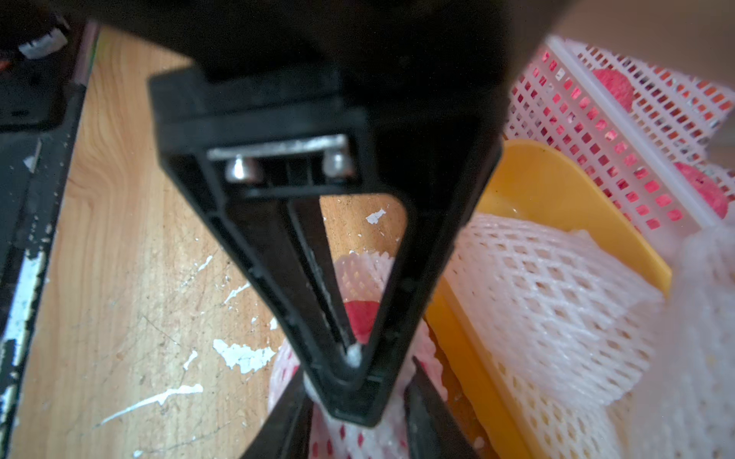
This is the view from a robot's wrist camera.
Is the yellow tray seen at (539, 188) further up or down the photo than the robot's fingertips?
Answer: up
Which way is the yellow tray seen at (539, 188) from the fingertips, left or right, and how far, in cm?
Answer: 16.0 centimetres right
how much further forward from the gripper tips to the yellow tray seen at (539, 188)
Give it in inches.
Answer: 6.2 inches
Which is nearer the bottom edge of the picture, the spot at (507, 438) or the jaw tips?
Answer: the spot at (507, 438)
